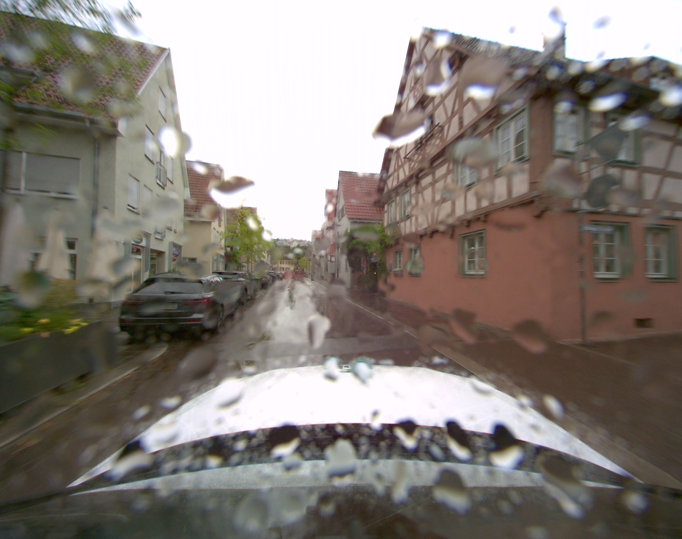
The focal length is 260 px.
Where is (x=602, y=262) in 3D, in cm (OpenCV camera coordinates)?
(600, -12, 596)

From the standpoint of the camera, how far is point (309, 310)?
9606mm

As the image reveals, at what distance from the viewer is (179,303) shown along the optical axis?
5312 millimetres

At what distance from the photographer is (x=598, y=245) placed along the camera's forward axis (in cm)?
581

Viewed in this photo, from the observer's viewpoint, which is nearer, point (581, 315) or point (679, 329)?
point (581, 315)

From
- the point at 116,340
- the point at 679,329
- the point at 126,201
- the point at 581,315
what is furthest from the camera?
the point at 126,201

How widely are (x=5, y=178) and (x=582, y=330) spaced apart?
9.70 m

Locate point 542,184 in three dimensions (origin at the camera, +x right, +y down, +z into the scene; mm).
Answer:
(4180, -1740, 5414)

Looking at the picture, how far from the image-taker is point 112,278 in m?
3.84

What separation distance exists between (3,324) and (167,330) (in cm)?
233

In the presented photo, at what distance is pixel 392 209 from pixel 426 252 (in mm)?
3901

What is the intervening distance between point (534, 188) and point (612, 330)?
348cm

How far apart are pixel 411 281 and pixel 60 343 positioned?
10191 millimetres

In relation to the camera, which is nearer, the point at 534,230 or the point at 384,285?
the point at 534,230

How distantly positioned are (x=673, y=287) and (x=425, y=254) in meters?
6.14

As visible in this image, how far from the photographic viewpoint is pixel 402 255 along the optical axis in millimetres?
12164

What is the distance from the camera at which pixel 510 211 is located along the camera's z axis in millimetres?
6112

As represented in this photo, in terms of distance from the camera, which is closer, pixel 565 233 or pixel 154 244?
pixel 565 233

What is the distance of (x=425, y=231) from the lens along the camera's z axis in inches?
380

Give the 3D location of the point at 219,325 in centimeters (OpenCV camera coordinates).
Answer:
(-272, 122, 547)

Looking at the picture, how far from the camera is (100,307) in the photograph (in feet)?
14.5

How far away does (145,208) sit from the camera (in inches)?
464

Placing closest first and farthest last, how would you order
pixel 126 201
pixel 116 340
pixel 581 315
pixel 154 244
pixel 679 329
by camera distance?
1. pixel 116 340
2. pixel 581 315
3. pixel 679 329
4. pixel 126 201
5. pixel 154 244
